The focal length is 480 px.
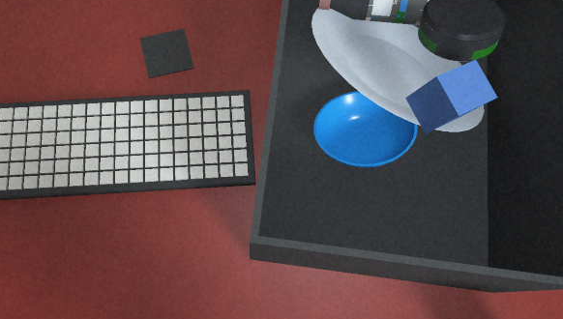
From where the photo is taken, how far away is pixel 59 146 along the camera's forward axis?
602 mm

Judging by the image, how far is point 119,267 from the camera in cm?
58.0

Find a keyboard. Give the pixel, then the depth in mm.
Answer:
(83, 147), 604 mm

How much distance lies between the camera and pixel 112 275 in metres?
0.577

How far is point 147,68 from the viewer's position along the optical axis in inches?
25.87

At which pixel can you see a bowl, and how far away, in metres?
(362, 131), 0.628 metres

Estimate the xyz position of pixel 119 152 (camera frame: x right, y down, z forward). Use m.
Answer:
(-0.208, -0.009, 0.605)

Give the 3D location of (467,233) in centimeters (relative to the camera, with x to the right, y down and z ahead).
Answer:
(23.3, 9.3, 61.7)

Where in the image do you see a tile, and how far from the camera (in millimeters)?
(166, 53), 665 millimeters

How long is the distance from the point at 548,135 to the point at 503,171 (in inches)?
3.64

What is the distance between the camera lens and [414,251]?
0.606 m

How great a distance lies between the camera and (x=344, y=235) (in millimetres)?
606

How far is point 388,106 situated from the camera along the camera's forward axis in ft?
1.742

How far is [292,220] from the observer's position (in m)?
0.607

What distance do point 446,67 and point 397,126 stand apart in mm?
125

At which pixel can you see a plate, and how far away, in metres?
(384,62), 0.624 metres
